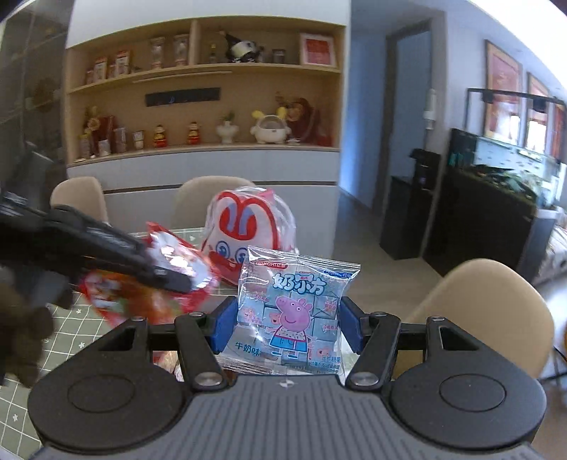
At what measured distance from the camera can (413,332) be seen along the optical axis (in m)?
0.083

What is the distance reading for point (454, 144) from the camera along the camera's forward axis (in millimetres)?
1712

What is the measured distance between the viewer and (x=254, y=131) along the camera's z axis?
1.441 metres

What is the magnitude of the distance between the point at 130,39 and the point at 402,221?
249.8 centimetres

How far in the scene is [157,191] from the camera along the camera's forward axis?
1.342 metres

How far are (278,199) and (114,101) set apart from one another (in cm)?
157.5

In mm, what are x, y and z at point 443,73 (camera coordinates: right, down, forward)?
(1331, -1407, 1617)

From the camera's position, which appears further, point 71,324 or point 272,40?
point 272,40

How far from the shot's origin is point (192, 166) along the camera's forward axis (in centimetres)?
134.1

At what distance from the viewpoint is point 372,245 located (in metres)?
2.488

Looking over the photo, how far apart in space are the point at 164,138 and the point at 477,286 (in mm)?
1686

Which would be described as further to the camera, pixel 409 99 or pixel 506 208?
pixel 409 99

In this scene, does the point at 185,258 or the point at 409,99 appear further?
the point at 409,99

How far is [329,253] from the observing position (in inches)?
67.64

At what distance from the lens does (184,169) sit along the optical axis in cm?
133.5

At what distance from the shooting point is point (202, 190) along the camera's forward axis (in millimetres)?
993

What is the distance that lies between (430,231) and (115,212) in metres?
2.490

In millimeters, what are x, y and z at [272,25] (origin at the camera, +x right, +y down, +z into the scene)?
(-79, -1253, 1171)

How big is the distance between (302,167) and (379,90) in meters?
2.094

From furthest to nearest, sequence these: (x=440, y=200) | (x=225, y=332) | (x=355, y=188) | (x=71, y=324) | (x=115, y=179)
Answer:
(x=355, y=188) > (x=440, y=200) > (x=115, y=179) > (x=71, y=324) > (x=225, y=332)

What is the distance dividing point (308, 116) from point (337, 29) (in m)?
0.616

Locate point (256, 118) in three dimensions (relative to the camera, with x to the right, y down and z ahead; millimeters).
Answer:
(-175, -711, 1437)

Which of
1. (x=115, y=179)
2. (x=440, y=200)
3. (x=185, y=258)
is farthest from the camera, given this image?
(x=440, y=200)
